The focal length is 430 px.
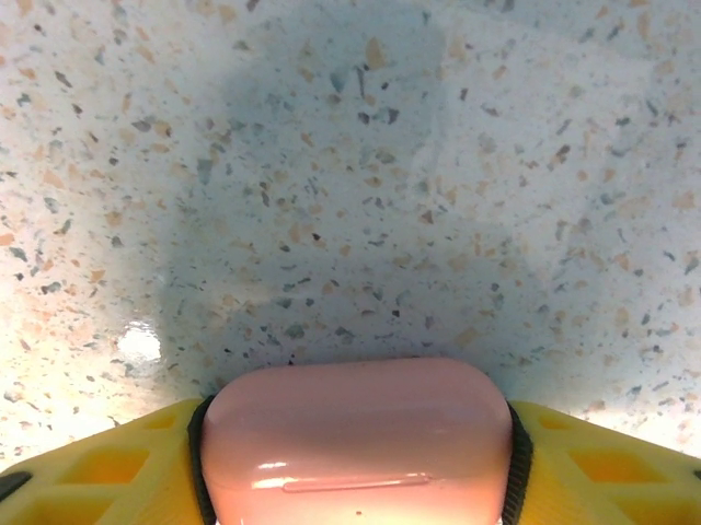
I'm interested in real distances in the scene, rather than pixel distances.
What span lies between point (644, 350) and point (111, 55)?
116mm

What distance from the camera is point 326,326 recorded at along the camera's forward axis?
8.7cm

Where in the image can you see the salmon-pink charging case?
(356, 439)

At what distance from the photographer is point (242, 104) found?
71 millimetres

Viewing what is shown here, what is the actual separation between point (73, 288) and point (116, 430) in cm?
2.9

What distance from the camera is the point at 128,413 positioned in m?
0.095

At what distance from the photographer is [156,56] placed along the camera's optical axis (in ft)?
0.222

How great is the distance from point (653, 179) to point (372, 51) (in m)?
0.055

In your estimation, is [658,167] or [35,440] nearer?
[658,167]

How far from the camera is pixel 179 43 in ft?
0.220

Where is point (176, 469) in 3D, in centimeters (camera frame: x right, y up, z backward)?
(-2.8, -3.2, -6.8)

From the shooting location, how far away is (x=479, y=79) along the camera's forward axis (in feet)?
0.229

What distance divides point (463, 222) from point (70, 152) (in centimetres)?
7.0

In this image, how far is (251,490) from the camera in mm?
75

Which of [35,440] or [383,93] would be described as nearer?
[383,93]

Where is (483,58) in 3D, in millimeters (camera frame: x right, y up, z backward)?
(21, 34, -69)

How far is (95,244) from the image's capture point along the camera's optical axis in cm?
8.0
